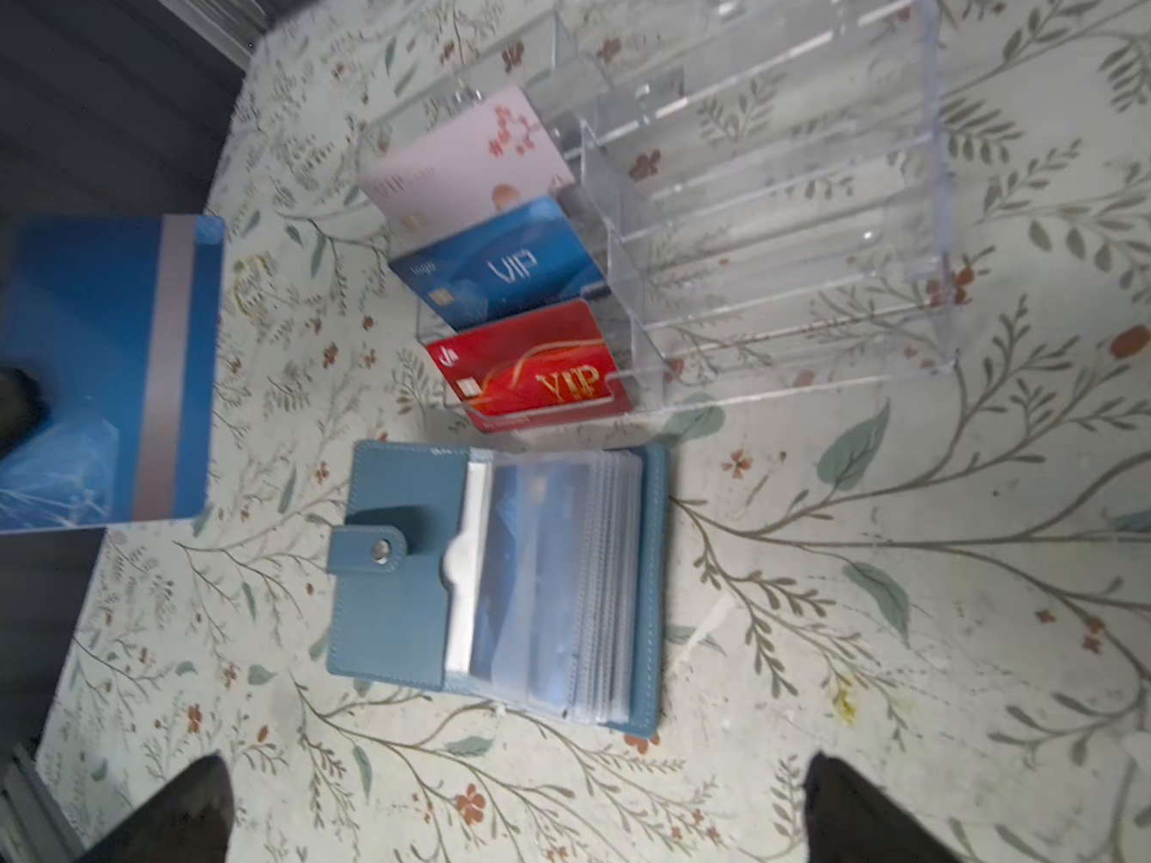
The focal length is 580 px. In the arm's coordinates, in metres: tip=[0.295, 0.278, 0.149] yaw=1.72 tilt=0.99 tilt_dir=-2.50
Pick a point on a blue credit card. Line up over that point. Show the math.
Blue credit card: at (107, 375)
Spot straight below the gripper: (746, 737)
Offset right in the picture ~ -0.101 m
Offset up in the picture ~ 0.087 m
Picture right, in the arm's axes = (cos(yaw), sin(yaw)) = (cos(1.72), sin(1.72)) = (-0.149, 0.989)
Picture up, in the arm's axes = (-sin(yaw), cos(yaw)) = (-0.989, -0.149)
Move = offset right * picture right + offset up * picture up = -0.101 * (-0.149, 0.989) + 0.087 * (-0.989, -0.149) = (-0.071, -0.113) m
New position = tip + move = (0.295, 0.278) + (-0.071, -0.113) = (0.224, 0.165) m
Length of the move = sqrt((-0.071)**2 + (-0.113)**2) = 0.133 m
Lined up to begin with (within 0.02 m)? 0.133 >= 0.02, so no
